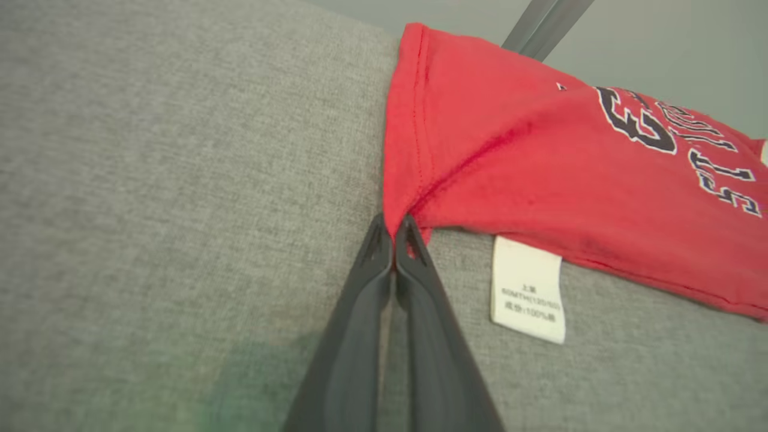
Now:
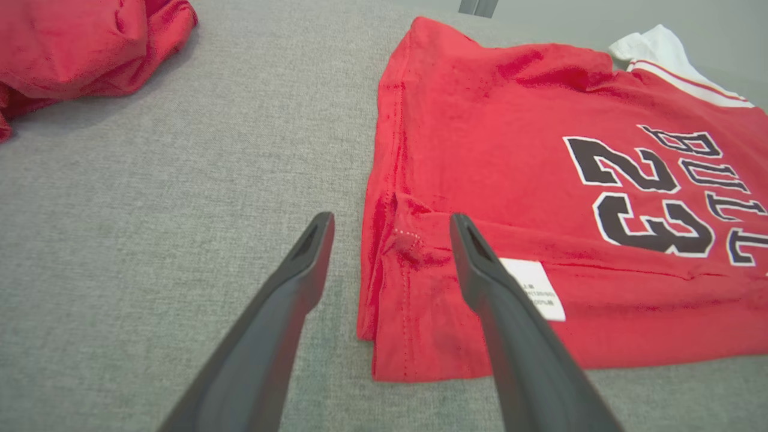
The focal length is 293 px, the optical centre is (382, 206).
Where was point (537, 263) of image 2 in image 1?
moved
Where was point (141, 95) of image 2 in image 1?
out of view
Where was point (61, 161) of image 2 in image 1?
out of view
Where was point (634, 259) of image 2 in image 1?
moved
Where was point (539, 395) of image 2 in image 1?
on the gripper
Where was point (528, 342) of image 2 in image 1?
on the gripper
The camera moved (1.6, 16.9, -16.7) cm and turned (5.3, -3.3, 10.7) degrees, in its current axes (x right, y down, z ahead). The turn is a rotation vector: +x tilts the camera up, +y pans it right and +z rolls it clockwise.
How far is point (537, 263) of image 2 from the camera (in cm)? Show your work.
In image 1: it moved, so can't triangulate
Depth ~ 15.4 cm
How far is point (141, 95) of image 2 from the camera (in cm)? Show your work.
In image 1: out of view, so can't triangulate
Depth ~ 18.8 cm
